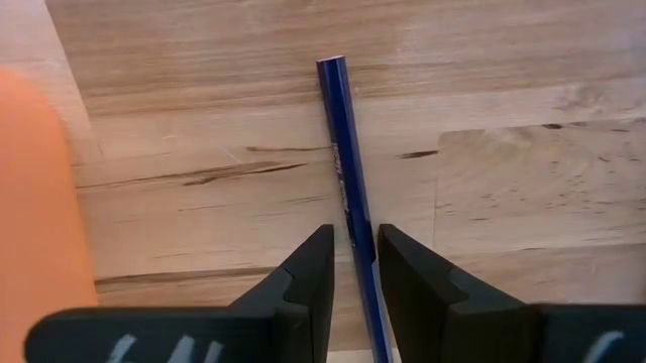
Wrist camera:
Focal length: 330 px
> For the dark blue pen at pixel [343, 162], what's the left/right correction for the gripper? Roughly is fine. Say it as you would aloud.
Left six millimetres.
